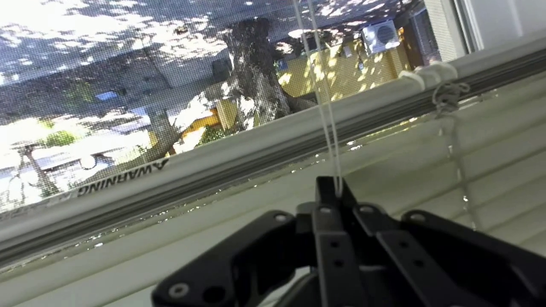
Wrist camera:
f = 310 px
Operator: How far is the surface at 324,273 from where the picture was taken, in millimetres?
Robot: 85mm
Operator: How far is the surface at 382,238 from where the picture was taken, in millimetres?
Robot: 101mm
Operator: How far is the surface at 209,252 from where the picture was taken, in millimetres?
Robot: 101mm
